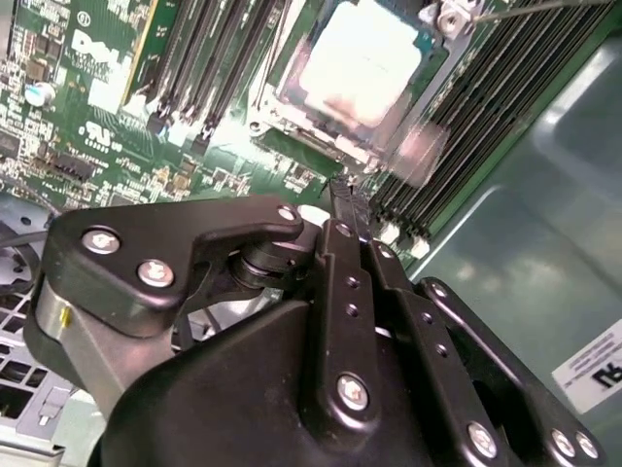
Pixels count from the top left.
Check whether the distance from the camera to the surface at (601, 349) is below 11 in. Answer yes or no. Yes
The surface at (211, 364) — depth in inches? 2.5 in
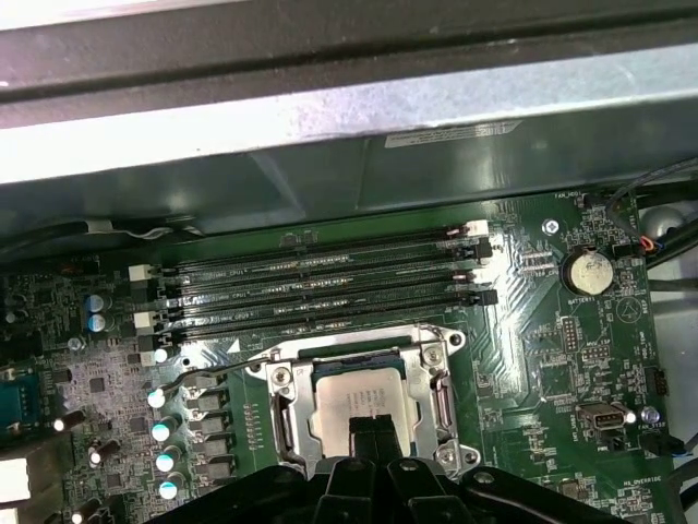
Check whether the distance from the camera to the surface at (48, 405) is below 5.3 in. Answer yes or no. No
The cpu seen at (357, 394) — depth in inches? 7.6 in
